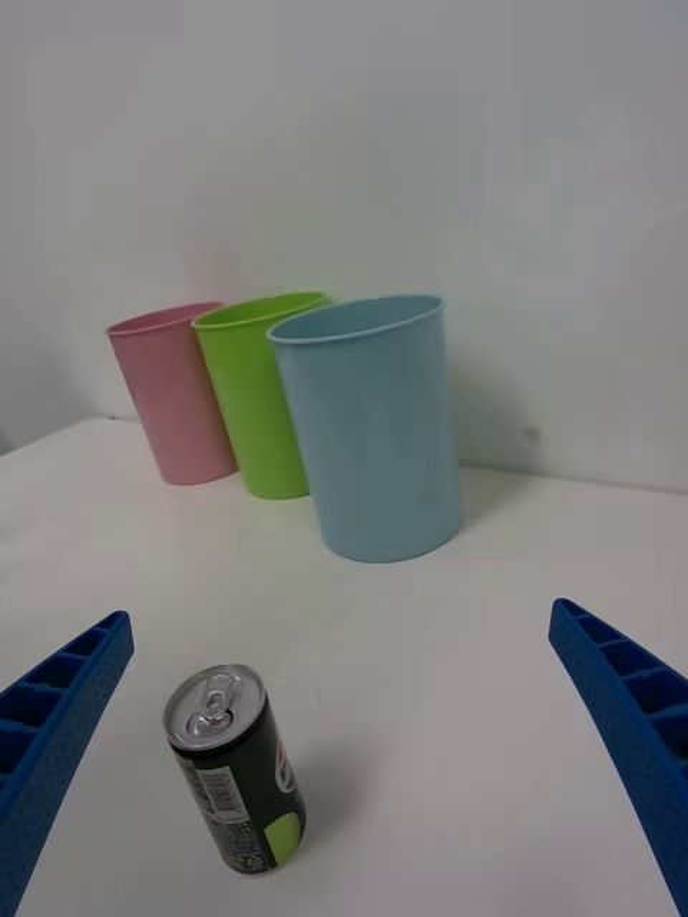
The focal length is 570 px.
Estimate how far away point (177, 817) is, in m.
0.34
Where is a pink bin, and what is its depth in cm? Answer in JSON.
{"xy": [165, 370], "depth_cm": 71.7}
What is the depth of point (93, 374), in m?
1.13
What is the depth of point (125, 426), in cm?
110.5
